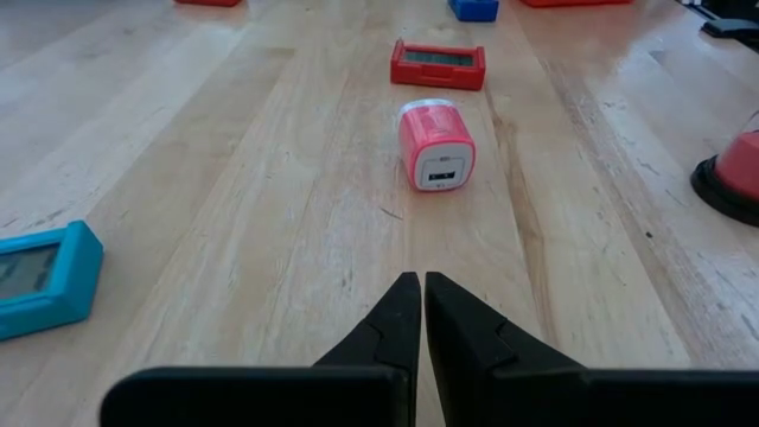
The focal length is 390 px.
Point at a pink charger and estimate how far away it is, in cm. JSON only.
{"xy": [439, 150], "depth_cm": 16.4}
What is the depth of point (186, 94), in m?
0.244
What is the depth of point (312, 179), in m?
0.186
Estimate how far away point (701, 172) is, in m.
0.187
